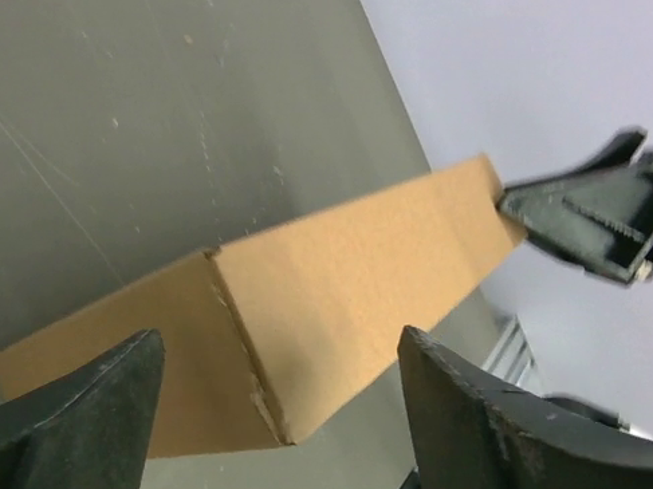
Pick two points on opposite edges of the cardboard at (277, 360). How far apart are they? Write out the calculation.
True size ≈ 6.0 cm
Edges: (236, 241), (304, 439)
Size in the image = sqrt((304 - 236)^2 + (439 - 241)^2) = 209 px
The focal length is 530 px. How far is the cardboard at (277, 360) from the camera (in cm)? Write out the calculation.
Distance from the camera = focal length * true size / size in the image = 530 * 6.0 / 209 = 15.2 cm
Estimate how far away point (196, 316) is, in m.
0.156
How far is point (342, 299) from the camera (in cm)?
18.1
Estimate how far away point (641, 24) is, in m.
0.588
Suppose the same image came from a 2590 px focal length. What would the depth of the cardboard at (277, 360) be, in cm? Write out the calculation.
Distance from the camera = focal length * true size / size in the image = 2590 * 6.0 / 209 = 74.4 cm
